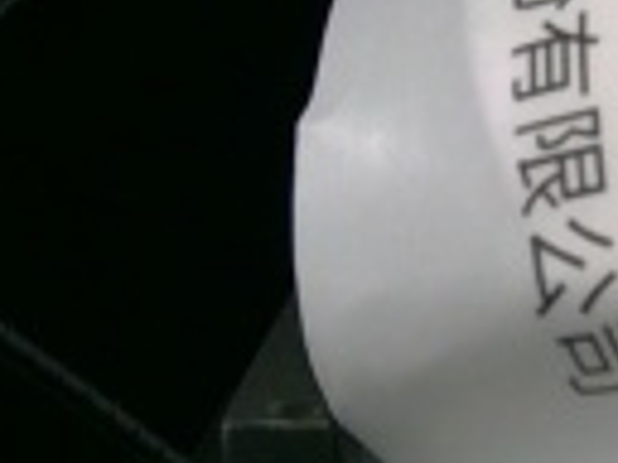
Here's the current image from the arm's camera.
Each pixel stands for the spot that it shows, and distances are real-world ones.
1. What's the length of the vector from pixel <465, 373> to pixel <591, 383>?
0.8cm.
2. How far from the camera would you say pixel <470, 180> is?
6.6cm.
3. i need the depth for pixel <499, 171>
6.5cm.
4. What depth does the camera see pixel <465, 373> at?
6.7cm.
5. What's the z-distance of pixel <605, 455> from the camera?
6.5cm.
